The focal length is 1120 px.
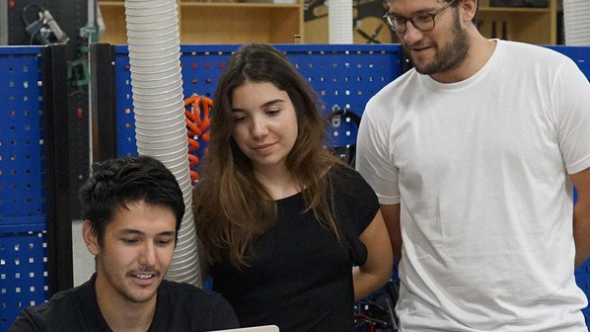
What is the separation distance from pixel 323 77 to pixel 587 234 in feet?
2.85

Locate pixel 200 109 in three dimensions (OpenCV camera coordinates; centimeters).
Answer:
(-25, -15, 300)

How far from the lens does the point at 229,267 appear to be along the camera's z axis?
8.13 feet

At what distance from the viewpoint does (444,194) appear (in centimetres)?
254

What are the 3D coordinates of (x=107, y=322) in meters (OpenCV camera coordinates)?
(-0.37, 0.31, 2.20)

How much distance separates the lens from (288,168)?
2.52 m

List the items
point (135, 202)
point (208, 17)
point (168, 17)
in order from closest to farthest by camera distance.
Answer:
point (135, 202) < point (168, 17) < point (208, 17)

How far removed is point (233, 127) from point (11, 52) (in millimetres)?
738

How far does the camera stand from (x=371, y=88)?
10.6ft

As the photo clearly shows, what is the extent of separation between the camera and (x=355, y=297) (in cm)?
278

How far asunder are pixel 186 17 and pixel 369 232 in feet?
19.3

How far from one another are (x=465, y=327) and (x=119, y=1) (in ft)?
18.6

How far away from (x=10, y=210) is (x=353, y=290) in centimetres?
92

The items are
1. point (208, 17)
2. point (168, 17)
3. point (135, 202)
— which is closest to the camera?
point (135, 202)

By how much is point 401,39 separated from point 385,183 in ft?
1.19

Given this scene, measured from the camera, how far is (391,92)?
2.70m

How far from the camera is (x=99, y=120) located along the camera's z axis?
9.51 ft

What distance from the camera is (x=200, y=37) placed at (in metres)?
8.40

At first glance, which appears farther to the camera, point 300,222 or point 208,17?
point 208,17

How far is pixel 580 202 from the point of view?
2.65 m

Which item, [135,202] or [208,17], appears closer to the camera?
[135,202]

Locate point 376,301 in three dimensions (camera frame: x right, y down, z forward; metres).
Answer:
(0.23, 0.38, 3.17)
